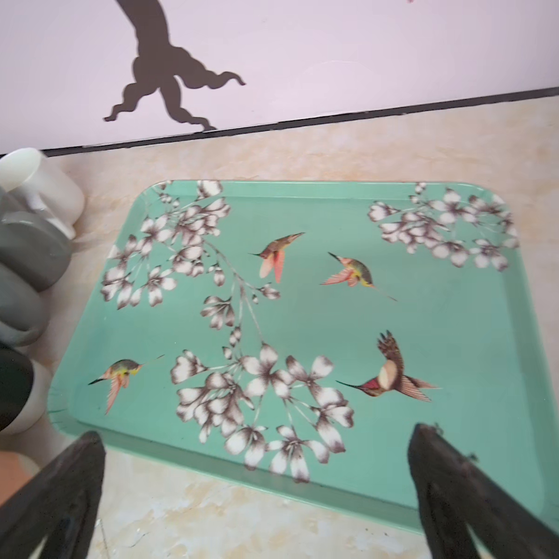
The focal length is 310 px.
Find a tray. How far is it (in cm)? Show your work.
Position in the image: (278, 400)
Edge pixels: (67, 348), (544, 358)
Size in pixels = √((544 − 67)² + (358 − 348)²) = 477 px
Actual size ≈ 46.3 cm
Distance = focal length × actual size / size in pixels = 310 × 46.3 / 477 = 30.1 cm
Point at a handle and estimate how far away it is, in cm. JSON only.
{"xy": [36, 202], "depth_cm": 39.3}
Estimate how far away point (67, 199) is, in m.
0.442
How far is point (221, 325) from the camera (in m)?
0.342
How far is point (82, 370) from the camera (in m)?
0.351
